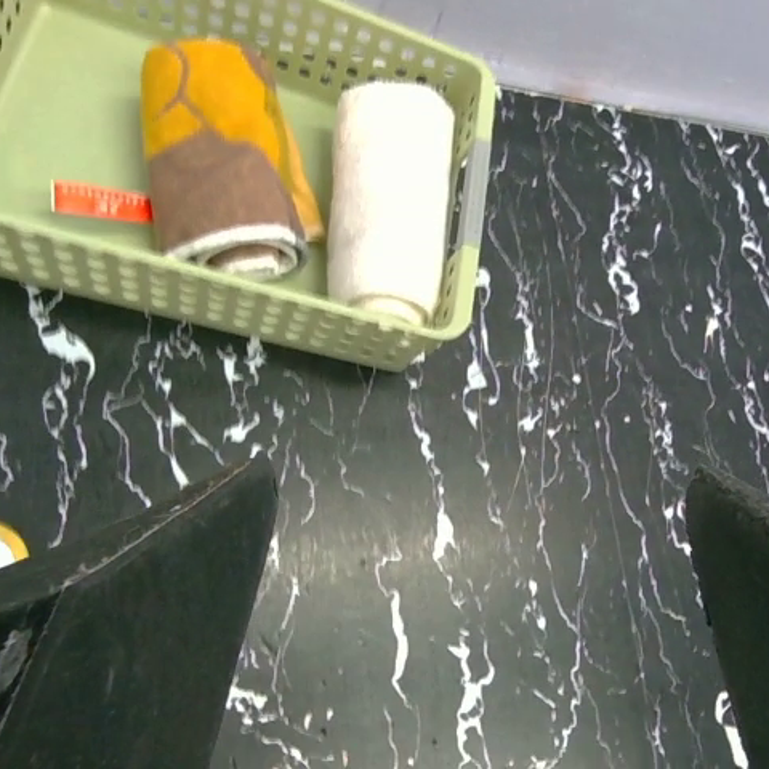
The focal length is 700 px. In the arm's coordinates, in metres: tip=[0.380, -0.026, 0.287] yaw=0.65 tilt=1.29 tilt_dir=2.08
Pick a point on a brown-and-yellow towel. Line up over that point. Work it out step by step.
Brown-and-yellow towel: pixel (231, 196)
Spot straight below the gripper: (278, 593)
Error right in the image ≈ -0.058 m
Error up in the image ≈ 0.201 m
Image right, in the arm's axes = (cos(yaw), sin(yaw)) = (cos(0.65), sin(0.65)) = (0.796, 0.605)
Image up, in the arm's axes = (-sin(yaw), cos(yaw)) = (-0.605, 0.796)
Move = error right × image right + error up × image up = -0.058 × (0.796, 0.605) + 0.201 × (-0.605, 0.796) = (-0.168, 0.125) m
New position = tip + move = (0.380, -0.026) + (-0.168, 0.125) = (0.212, 0.099) m
Distance to move = √((-0.168)² + 0.125²) = 0.209 m
Lined up before the move (within 0.02 m)? 0.209 ≥ 0.02, so no
